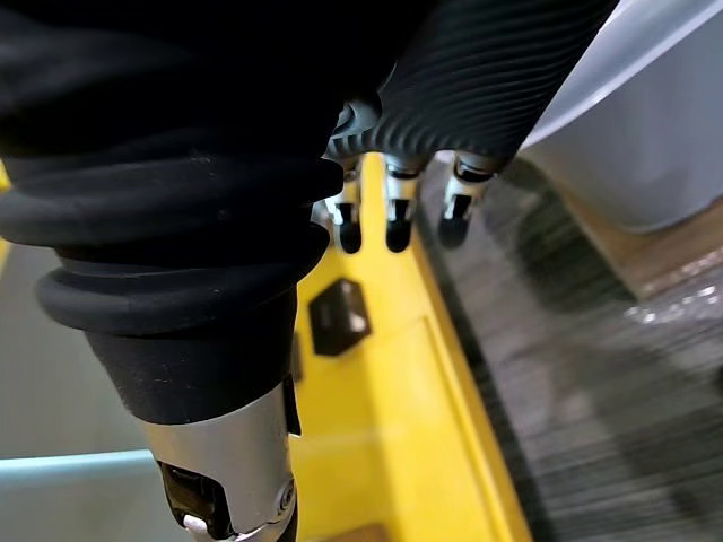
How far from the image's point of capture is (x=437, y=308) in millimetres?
507

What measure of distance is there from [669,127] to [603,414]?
1.337 ft

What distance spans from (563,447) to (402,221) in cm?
51.6

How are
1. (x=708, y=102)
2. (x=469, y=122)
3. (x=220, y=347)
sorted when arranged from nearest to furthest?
(x=220, y=347), (x=469, y=122), (x=708, y=102)

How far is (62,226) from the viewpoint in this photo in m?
0.05

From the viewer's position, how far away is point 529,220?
0.60 meters

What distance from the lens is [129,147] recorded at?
0.04 metres

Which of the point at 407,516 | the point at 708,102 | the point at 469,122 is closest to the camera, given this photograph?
the point at 469,122

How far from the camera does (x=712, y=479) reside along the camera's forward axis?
39.5 centimetres

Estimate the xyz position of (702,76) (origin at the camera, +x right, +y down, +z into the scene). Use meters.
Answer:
(0.201, -0.120, 0.192)

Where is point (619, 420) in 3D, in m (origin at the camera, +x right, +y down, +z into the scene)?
(0.363, 0.188, 0.467)

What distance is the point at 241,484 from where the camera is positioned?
3.10 inches

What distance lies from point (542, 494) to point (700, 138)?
1.634 ft

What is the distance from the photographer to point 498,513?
381 mm

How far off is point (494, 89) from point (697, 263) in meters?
0.55

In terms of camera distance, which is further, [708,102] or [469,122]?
[708,102]

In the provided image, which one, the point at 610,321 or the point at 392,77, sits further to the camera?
the point at 610,321

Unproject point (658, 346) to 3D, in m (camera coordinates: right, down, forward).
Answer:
(0.404, 0.083, 0.453)

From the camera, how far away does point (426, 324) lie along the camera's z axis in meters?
0.48

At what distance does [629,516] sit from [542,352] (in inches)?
9.03

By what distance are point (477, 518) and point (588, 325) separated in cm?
31.8

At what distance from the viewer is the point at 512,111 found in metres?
0.08
